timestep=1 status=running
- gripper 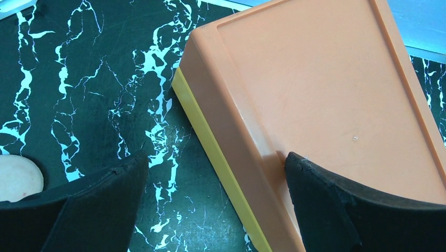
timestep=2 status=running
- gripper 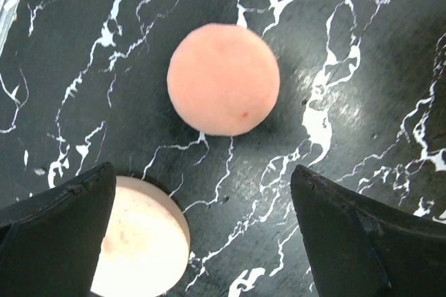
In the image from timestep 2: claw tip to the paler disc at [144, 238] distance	3in
